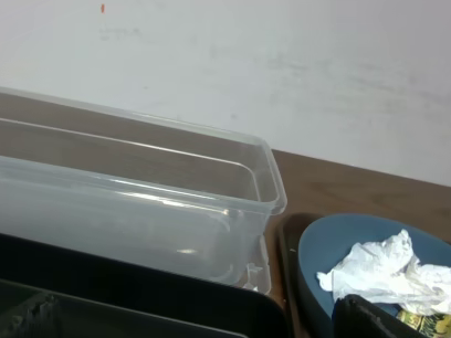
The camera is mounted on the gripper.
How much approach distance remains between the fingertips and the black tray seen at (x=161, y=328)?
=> 12.9 cm.
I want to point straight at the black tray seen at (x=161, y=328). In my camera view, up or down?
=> Down.
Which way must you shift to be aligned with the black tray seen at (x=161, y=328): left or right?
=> Left.
